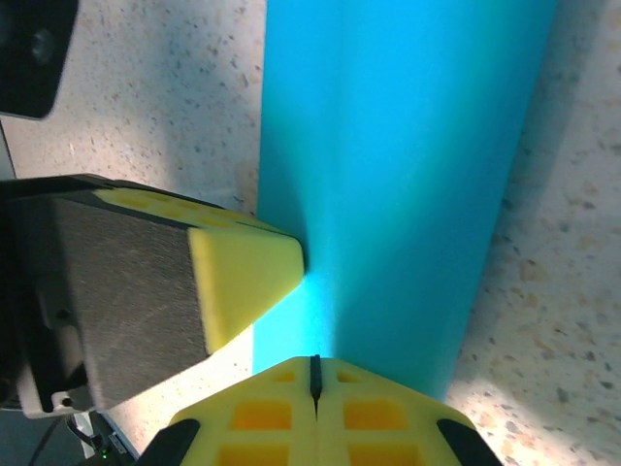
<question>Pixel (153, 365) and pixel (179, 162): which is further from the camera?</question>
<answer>Pixel (179, 162).</answer>
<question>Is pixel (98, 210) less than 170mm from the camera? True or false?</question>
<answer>True.</answer>
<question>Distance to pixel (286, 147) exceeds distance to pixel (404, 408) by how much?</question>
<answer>55mm.</answer>
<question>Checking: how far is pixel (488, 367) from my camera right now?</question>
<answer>89mm.</answer>
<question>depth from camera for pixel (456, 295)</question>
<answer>90mm.</answer>
